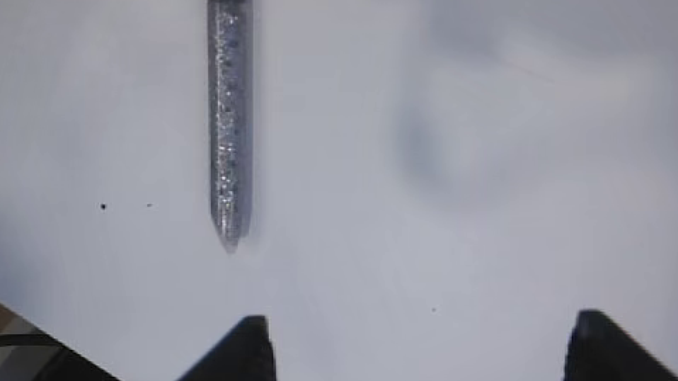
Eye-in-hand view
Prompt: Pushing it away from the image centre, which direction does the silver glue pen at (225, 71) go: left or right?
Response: left

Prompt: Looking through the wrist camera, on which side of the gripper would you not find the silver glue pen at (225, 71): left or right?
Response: right

